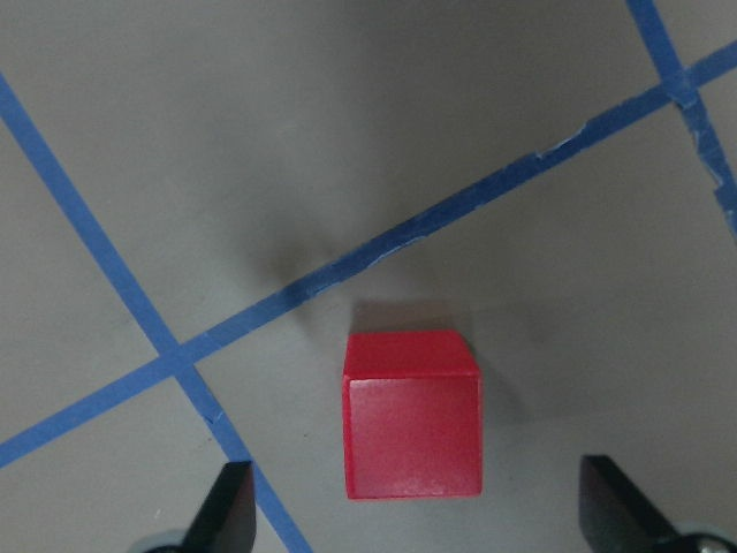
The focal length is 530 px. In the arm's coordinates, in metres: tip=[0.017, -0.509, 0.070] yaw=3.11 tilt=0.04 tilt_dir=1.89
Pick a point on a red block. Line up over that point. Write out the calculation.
Red block: pixel (410, 383)
Going straight down, the gripper lands at: (406, 430)
Gap right in the picture ≈ 0.001 m
Gap up in the picture ≈ 0.017 m
Picture right, in the arm's axes = (cos(yaw), sin(yaw)) = (cos(3.11), sin(3.11)) = (-1.000, 0.032)
Picture up, in the arm's axes = (-sin(yaw), cos(yaw)) = (-0.032, -1.000)
Move = gap right × picture right + gap up × picture up = 0.001 × (-1.000, 0.032) + 0.017 × (-0.032, -1.000) = (-0.002, -0.017) m
New position = tip + move = (0.017, -0.509) + (-0.002, -0.017) = (0.015, -0.526) m
Length of the move = √((-0.002)² + (-0.017)²) = 0.017 m
Lined up before the move (within 0.02 m)? 0.017 < 0.02, so yes
